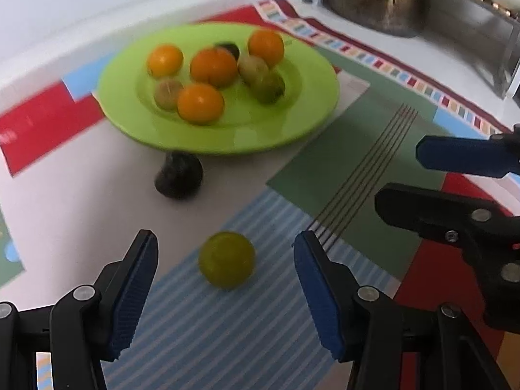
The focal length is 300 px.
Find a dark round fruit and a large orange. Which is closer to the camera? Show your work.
Dark round fruit: at (179, 178), depth ≈ 17.0 cm
Large orange: at (265, 42), depth ≈ 26.3 cm
Comparison: 17.0 < 26.3
Answer: dark round fruit
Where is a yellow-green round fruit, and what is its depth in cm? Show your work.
Position in the image: (228, 254)
Endpoints: (207, 279), (247, 239)
Size in pixels = √((247 - 207)² + (279 - 239)²) = 57 px
True size ≈ 2.8 cm
Distance = focal length × true size / size in pixels = 300 × 2.8 / 57 = 14.7 cm
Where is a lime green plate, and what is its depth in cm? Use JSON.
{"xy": [249, 126], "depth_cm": 21.8}
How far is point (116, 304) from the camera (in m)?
0.073
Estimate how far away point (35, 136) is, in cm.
22.0
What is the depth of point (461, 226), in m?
0.072
